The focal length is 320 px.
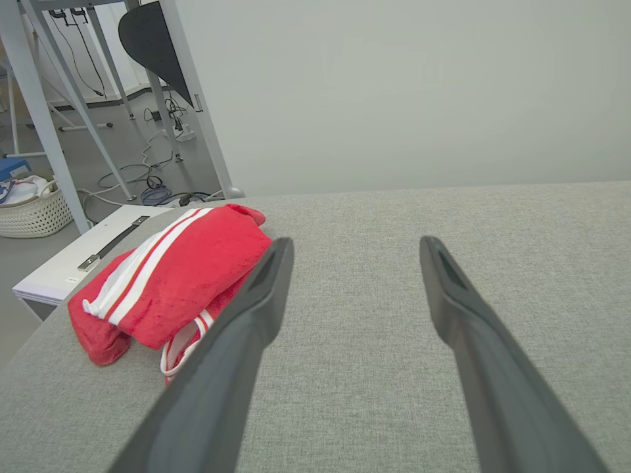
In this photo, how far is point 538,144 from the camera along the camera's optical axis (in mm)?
591

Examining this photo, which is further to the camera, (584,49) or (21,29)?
(21,29)

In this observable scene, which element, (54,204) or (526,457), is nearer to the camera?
(526,457)

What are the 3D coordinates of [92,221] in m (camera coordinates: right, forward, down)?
(-0.827, 1.238, -0.058)

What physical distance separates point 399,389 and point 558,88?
1.999 feet

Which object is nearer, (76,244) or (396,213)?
(396,213)

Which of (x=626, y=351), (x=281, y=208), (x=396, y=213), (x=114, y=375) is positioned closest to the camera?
(x=626, y=351)

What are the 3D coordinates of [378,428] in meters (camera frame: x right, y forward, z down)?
(0.041, 0.208, 0.126)

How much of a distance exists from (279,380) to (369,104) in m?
0.52

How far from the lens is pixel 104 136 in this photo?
6.930 ft

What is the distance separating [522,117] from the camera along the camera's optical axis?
565 millimetres

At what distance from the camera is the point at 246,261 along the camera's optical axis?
27.4 centimetres

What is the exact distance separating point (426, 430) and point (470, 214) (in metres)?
0.25

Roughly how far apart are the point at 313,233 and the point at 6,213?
128.3 centimetres

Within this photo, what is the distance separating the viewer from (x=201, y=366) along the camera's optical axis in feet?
0.21

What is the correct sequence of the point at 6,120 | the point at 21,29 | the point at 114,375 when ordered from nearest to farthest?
the point at 114,375 → the point at 21,29 → the point at 6,120

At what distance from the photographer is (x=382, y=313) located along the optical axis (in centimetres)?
27.3

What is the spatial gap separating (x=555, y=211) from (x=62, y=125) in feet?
9.61

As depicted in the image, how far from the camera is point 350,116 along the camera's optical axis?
61.7 centimetres

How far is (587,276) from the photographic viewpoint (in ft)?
0.88

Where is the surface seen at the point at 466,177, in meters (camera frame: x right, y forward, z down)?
(0.324, 0.660, -0.127)

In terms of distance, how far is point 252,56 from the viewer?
22.68 inches

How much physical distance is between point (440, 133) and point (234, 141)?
42.7 cm
